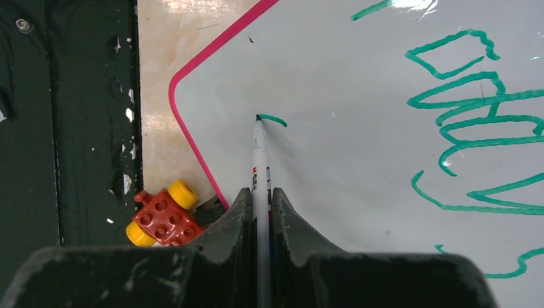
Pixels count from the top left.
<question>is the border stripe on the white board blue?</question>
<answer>No, it's pink</answer>
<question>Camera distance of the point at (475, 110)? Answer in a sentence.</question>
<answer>That's 12.1cm.</answer>
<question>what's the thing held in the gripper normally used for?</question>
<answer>Writing or drawing</answer>
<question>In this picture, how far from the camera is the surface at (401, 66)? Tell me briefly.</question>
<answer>About 13.0cm from the camera.</answer>
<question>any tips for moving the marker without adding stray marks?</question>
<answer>Lift the tip off the surface first</answer>
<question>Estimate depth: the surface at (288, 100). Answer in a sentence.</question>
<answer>The surface at (288, 100) sits about 16.9cm away.</answer>
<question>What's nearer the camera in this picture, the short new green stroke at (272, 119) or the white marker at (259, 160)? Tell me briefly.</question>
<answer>Looks like the white marker.</answer>
